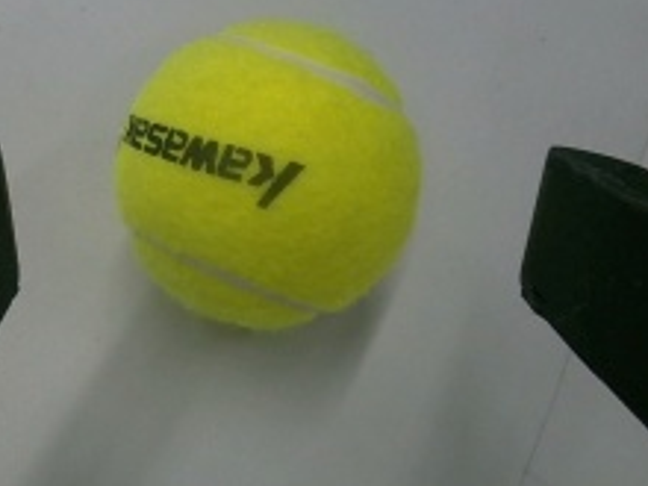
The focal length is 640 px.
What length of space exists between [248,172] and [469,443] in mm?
94

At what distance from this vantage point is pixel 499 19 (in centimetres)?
23.0

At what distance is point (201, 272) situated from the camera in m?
0.122

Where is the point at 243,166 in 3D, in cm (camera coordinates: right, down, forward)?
(-1.4, -1.4, 11.2)

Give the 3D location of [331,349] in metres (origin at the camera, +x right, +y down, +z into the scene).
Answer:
(0.001, 0.027, 0.165)

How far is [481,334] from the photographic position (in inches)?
6.99

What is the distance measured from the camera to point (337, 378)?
0.162 meters

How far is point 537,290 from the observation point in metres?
0.104

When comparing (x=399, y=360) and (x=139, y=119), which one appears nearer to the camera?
(x=139, y=119)

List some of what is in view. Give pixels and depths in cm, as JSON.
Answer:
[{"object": "ball", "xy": [269, 175], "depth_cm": 11.2}]

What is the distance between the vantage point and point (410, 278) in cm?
18.0

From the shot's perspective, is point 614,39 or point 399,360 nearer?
point 399,360

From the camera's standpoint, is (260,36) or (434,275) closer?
(260,36)

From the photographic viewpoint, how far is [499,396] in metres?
0.172

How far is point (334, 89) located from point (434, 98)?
0.318 ft

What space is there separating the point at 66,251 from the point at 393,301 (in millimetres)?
87

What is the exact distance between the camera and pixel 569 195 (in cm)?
9.6

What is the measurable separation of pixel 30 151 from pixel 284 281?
0.092 m
